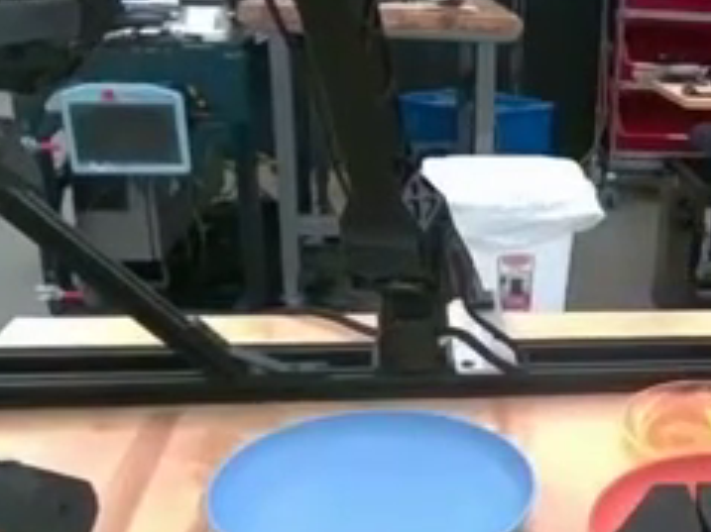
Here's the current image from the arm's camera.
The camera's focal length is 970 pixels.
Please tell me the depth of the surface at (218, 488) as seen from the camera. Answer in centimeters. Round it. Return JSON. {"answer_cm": 57}
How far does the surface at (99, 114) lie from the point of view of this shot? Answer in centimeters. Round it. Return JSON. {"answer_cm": 228}
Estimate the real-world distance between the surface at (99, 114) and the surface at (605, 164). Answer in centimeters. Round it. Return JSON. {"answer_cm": 208}
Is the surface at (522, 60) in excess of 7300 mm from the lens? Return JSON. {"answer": false}
